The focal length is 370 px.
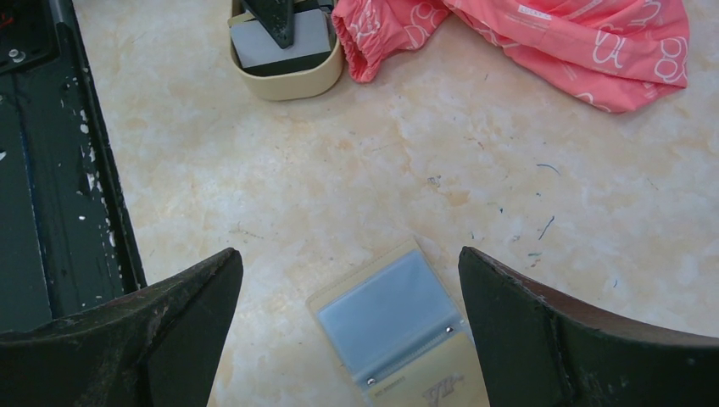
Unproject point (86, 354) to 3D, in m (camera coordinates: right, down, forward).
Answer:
(-0.048, 0.026, 0.063)

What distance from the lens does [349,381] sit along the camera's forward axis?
0.283 metres

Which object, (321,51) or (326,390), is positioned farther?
(321,51)

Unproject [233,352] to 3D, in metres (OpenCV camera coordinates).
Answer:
(-0.102, 0.118, 0.296)

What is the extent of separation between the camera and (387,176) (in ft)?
1.078

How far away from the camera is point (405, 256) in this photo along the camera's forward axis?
29.6cm

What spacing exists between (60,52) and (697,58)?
64.4 centimetres

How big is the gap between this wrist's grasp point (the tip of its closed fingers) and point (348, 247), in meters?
0.165

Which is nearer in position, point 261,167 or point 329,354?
point 329,354

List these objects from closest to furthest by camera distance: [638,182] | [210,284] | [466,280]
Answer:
1. [210,284]
2. [466,280]
3. [638,182]

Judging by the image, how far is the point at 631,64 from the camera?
0.302m

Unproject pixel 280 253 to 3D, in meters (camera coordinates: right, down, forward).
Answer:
(-0.069, 0.040, 0.316)

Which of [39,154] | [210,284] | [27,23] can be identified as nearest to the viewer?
[210,284]

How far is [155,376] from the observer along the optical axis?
85 millimetres

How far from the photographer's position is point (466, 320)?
0.944 feet

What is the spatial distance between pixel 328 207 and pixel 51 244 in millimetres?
256

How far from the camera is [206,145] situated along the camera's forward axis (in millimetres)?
351

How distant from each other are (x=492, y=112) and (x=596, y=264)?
158mm

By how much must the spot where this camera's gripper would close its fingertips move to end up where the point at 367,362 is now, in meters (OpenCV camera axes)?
(0.010, 0.099, 0.129)

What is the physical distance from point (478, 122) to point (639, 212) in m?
0.154

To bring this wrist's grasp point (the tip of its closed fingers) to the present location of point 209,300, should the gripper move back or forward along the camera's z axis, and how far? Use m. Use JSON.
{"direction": "back", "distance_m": 0.035}

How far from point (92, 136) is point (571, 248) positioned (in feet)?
1.504

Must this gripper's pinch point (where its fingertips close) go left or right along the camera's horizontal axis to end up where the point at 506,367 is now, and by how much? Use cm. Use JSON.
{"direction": "right", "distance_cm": 4.6}

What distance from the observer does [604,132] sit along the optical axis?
0.326 m

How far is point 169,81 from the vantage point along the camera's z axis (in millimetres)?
376

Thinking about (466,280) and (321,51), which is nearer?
(466,280)

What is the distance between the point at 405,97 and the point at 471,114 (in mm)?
64
